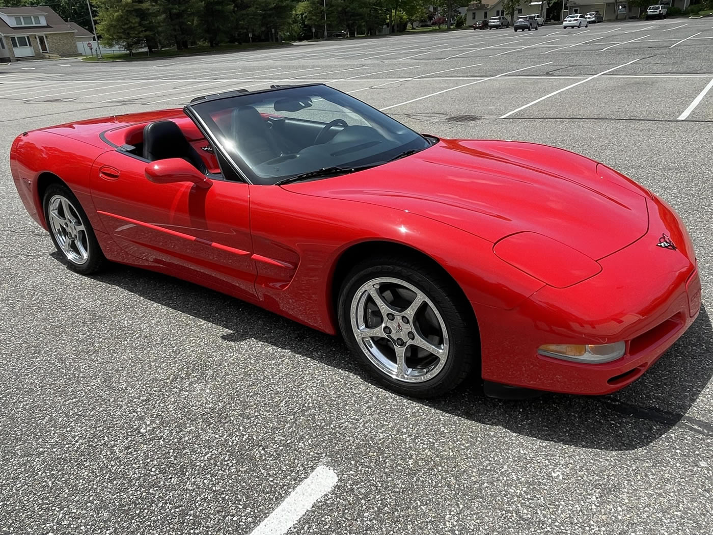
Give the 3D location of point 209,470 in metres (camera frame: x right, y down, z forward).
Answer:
(-0.58, 0.80, 2.19)

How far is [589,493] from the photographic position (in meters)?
1.94

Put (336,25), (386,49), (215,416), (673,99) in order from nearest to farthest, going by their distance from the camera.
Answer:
1. (215,416)
2. (673,99)
3. (386,49)
4. (336,25)

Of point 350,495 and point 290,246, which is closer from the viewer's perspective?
point 350,495

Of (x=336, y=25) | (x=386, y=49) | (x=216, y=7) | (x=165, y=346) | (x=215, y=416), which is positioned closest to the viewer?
(x=215, y=416)

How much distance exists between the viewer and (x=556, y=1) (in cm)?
7975

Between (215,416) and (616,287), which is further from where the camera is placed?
(215,416)

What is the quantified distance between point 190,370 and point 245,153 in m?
1.17

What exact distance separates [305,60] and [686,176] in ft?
86.4

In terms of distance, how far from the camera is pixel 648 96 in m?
10.3

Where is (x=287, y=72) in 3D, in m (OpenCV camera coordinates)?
(-2.76, -7.78, 22.25)

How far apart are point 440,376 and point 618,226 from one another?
1001 mm

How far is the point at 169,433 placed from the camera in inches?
95.0

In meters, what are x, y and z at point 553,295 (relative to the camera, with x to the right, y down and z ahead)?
(0.70, 0.10, 1.99)

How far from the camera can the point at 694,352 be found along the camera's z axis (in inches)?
104

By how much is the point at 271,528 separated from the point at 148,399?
1056mm

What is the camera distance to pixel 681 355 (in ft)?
8.59

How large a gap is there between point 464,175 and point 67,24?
278 feet

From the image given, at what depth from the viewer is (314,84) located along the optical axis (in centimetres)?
386

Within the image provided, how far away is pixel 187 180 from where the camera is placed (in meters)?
2.85

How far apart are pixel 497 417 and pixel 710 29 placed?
38080 mm

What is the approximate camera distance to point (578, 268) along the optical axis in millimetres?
2090

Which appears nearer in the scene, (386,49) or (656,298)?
(656,298)
